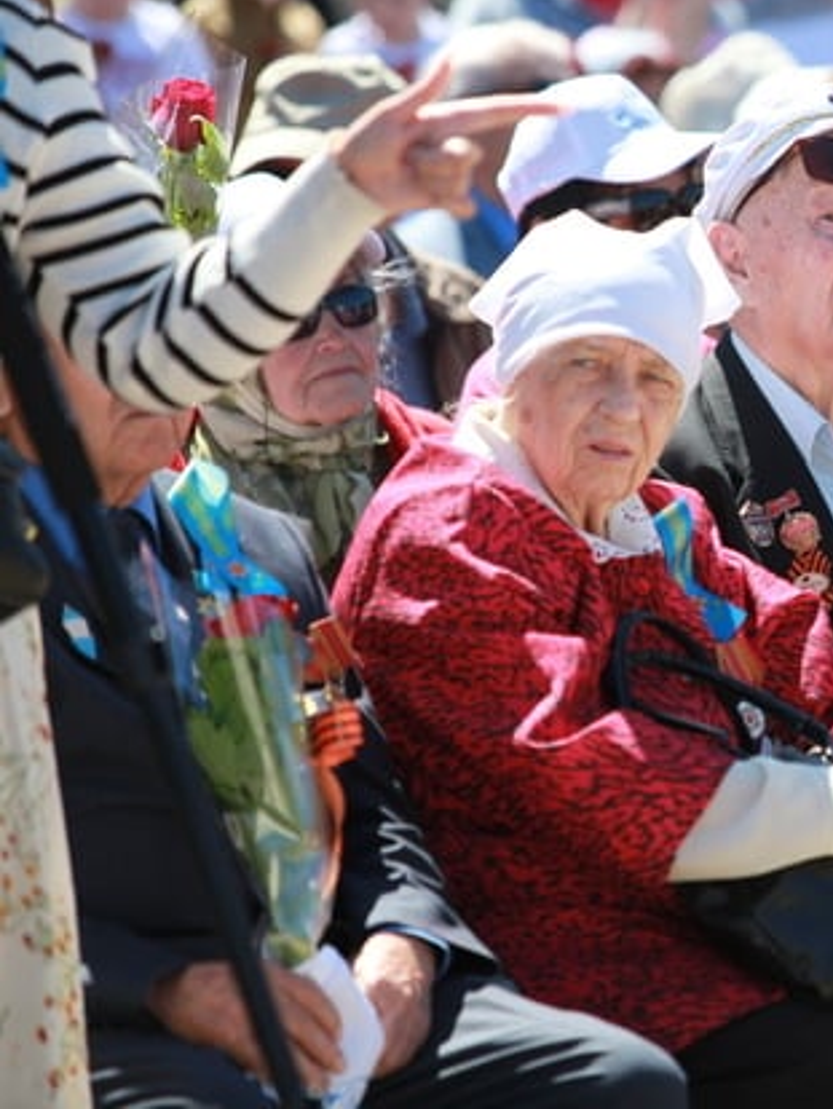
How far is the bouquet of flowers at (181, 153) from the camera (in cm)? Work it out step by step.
Edges: (207, 44), (182, 230)
Actual span ≈ 30.7 cm
Span in pixels = √((207 − 182)² + (230 − 44)²) = 188 px
Focal length ≈ 5750 px
Depth = focal length × actual span ÷ span in pixels = 5750 × 30.7 ÷ 188 = 939.0 cm
